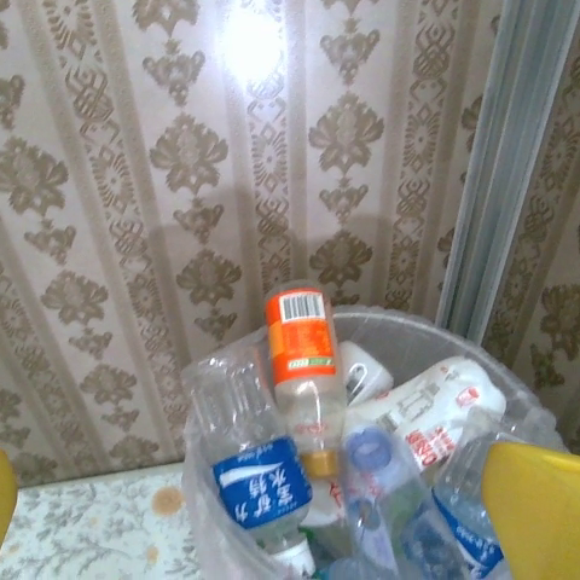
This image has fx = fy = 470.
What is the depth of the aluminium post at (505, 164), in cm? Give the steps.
Actual span ≈ 5.4 cm
Opposite edges: (472, 155), (532, 172)
Apparent span = sqrt((532 - 472)^2 + (172 - 155)^2) = 62 px
Distance = focal length * actual span / apparent span = 470 * 5.4 / 62 = 40.9 cm
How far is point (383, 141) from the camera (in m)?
0.43
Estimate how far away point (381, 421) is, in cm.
38.2
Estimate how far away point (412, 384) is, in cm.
39.7
